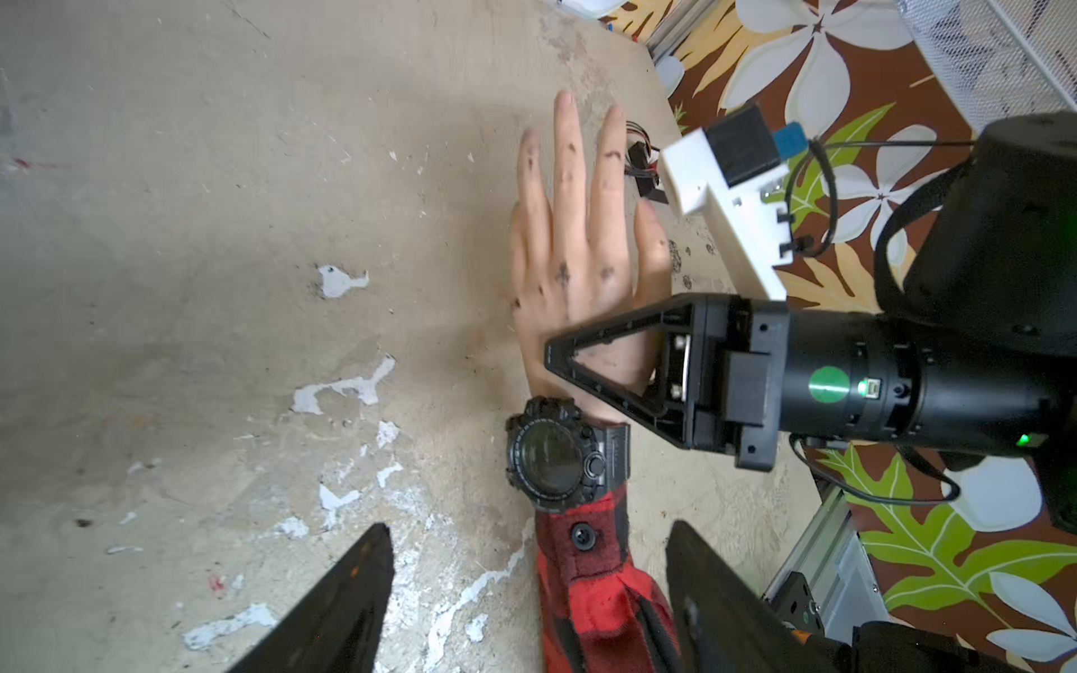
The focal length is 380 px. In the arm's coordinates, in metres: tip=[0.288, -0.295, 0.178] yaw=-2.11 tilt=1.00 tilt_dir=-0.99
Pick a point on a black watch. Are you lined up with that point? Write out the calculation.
Black watch: at (566, 456)
Going straight down, the gripper lands at: (376, 516)
Offset right in the picture ≈ 0.071 m
Offset up in the picture ≈ 0.029 m
Picture right, in the arm's axes = (cos(yaw), sin(yaw)) = (cos(-2.11), sin(-2.11)) = (-0.513, -0.858)
Picture up, in the arm's axes = (-sin(yaw), cos(yaw)) = (0.858, -0.513)
Move = offset right × picture right + offset up × picture up = 0.071 × (-0.513, -0.858) + 0.029 × (0.858, -0.513) = (-0.012, -0.076) m
Target = tip + move = (0.288, -0.295) + (-0.012, -0.076) = (0.276, -0.371) m
Distance to move = √((-0.012)² + (-0.076)²) = 0.077 m
Lined up (within 0.02 m)? 0.077 ≥ 0.02, so no
